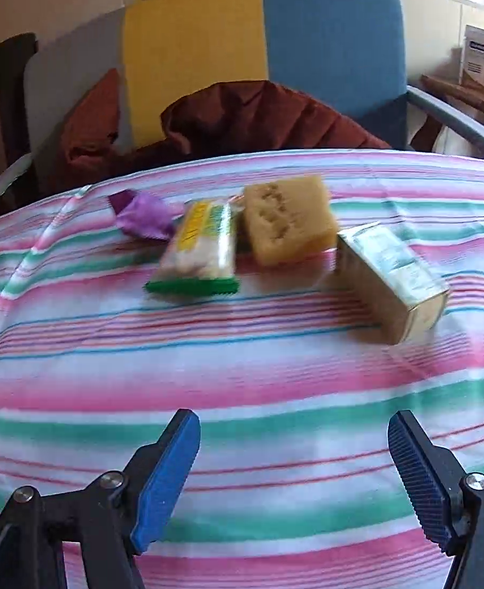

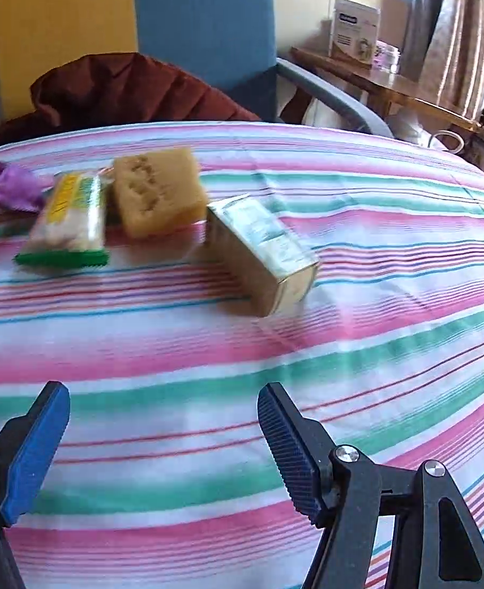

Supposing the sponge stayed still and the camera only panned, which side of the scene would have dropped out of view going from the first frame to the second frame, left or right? left
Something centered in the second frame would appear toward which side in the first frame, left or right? right
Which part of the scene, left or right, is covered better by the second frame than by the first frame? right
